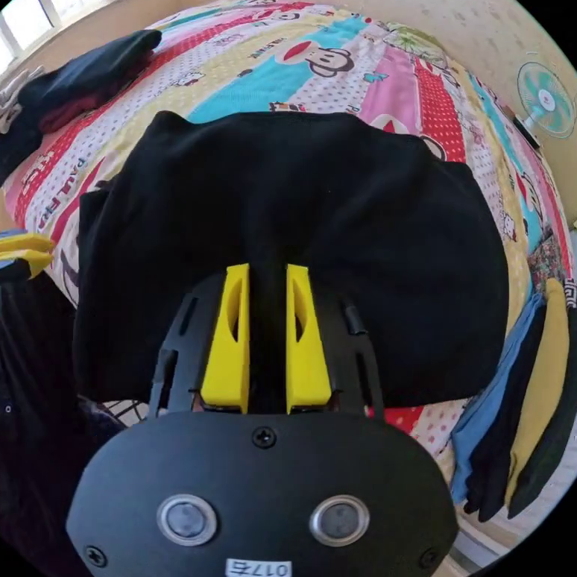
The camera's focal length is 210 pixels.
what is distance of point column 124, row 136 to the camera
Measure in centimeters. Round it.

about 22 cm

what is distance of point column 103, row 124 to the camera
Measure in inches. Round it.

about 9 in

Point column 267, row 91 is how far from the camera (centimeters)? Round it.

about 27 cm

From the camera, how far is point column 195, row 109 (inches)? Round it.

about 9 in

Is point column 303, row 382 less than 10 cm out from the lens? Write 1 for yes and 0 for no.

1

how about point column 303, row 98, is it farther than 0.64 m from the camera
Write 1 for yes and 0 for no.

0

